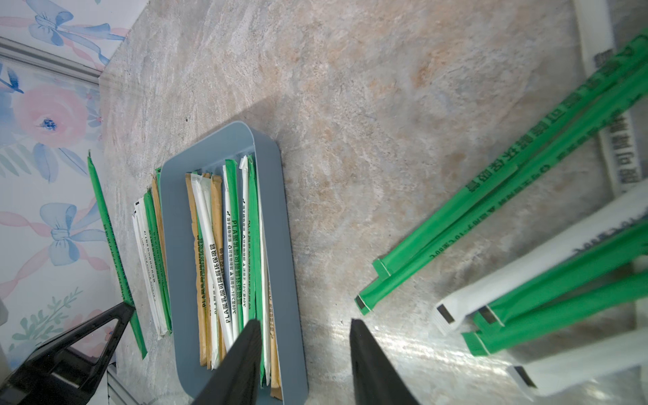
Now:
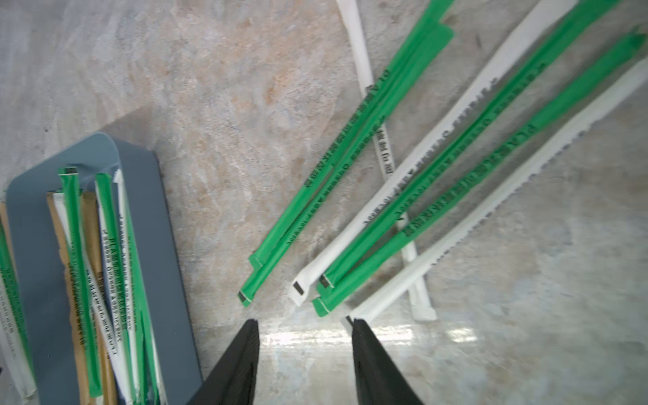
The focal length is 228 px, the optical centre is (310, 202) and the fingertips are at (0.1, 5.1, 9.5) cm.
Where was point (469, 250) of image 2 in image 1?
out of view
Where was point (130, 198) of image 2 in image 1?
[259, 187]
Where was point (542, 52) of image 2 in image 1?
out of view
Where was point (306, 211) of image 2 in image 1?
[466, 222]
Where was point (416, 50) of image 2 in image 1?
out of view
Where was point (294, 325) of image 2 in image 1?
[425, 352]
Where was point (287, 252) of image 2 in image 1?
[426, 265]
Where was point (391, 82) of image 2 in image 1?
out of view
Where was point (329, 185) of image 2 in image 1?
[511, 191]
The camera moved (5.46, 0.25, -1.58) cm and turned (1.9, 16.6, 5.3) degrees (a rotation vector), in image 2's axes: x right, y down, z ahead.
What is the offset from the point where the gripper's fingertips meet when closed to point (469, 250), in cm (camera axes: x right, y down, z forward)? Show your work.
Same point in image 1: out of view, so can't triangulate
Depth by eye ≈ 14.9 cm
Right of the camera ≈ 10.5 cm
Down from the camera ≈ 2.9 cm
From the fingertips = (right, down, depth) − fingertips = (10.5, 2.9, 14.9) − (0.1, 5.1, 9.5) = (10.4, -2.2, 5.4) cm
Between the fingers? no
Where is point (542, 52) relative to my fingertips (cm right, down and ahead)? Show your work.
Same point in image 1: out of view, so can't triangulate
Depth by eye ≈ 13.2 cm
Right of the camera ≈ 13.6 cm
Down from the camera ≈ -8.1 cm
From the fingertips = (right, down, depth) − fingertips = (13.6, -8.1, 13.2) − (0.1, 5.1, 9.5) = (13.5, -13.2, 3.7) cm
Between the fingers? no
